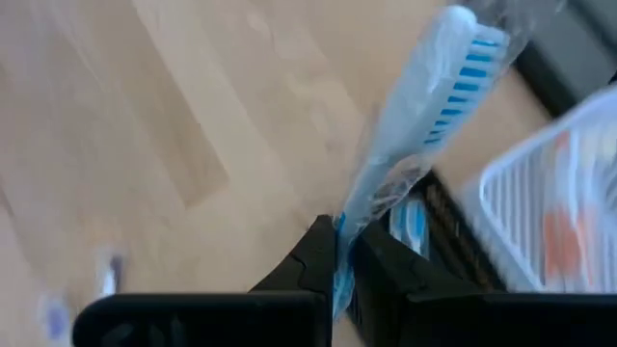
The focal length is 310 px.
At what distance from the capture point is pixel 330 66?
311 millimetres

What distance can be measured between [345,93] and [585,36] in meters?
0.239

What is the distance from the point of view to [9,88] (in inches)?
12.06

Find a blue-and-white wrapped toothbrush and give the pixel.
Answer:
(423, 106)

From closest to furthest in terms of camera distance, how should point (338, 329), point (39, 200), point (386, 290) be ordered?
point (386, 290) < point (338, 329) < point (39, 200)

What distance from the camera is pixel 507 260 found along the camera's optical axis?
0.684 feet

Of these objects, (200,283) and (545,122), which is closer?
(200,283)

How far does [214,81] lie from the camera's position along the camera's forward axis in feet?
1.009

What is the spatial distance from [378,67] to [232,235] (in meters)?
0.214

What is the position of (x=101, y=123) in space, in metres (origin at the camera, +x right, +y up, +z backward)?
(-0.202, 0.050, -0.300)

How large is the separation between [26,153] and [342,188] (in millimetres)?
303

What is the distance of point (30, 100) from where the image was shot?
0.304 metres

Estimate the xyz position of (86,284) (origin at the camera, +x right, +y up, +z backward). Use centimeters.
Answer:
(-19.8, -9.7, -27.2)

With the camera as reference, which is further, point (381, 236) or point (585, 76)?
point (585, 76)

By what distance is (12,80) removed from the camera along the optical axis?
12.12 inches

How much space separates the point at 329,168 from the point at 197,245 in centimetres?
13.9

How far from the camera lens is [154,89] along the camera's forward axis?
1.004 feet

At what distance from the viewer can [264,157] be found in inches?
11.56
